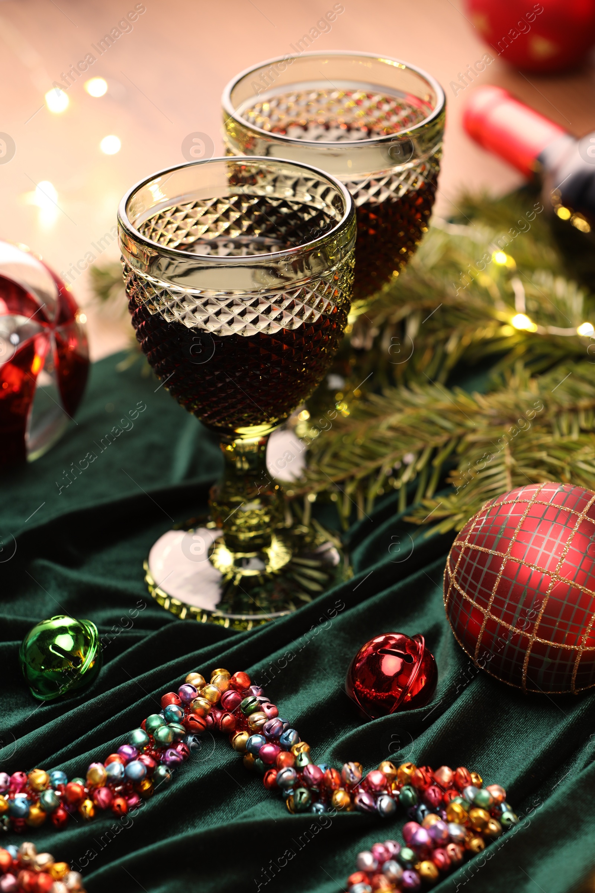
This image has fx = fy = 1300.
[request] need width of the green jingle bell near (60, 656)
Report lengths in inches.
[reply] 1.1 inches
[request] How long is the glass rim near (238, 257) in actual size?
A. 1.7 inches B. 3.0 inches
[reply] B
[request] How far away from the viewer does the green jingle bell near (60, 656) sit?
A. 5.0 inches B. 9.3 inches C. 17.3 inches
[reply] C
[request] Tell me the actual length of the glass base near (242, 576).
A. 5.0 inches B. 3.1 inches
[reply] B
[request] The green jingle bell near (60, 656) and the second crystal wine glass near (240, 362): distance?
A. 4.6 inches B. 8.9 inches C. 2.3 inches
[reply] A
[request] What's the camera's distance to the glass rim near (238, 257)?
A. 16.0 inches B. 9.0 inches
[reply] A
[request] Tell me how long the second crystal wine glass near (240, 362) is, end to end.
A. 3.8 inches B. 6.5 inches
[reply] B
